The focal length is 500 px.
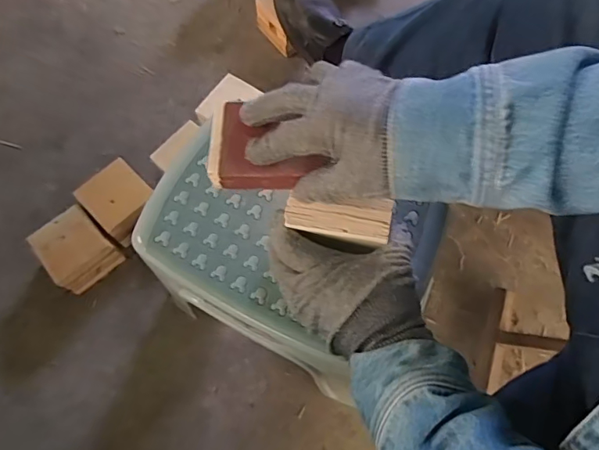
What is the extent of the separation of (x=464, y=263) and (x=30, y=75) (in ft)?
2.88

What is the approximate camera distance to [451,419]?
32.3 centimetres

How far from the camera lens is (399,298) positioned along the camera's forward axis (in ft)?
1.33

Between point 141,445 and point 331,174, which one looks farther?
point 141,445

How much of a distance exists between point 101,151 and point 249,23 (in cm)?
38.7

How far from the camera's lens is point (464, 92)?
1.104ft

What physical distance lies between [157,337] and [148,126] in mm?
383

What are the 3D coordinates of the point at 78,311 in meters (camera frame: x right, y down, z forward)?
(-0.355, 0.138, 0.834)

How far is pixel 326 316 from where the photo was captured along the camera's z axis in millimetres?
421

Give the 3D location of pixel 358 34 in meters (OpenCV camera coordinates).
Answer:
(0.097, -0.314, 0.799)

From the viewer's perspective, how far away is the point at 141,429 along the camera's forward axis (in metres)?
0.77

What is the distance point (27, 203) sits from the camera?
2.885 ft

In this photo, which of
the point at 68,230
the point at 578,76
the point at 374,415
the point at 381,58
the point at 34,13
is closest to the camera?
the point at 578,76

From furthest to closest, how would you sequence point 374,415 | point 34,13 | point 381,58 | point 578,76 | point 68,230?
point 34,13, point 68,230, point 381,58, point 374,415, point 578,76

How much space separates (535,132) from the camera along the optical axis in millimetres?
315

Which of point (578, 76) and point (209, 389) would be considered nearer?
point (578, 76)

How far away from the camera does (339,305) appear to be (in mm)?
407

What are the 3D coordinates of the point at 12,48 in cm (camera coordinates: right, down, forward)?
(-56.6, -34.9, 99.9)

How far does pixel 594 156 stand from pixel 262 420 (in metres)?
0.61

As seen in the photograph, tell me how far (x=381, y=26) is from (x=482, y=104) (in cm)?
47.3

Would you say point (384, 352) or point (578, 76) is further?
point (384, 352)

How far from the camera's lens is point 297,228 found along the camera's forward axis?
43.5 cm

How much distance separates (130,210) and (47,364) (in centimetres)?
27.2
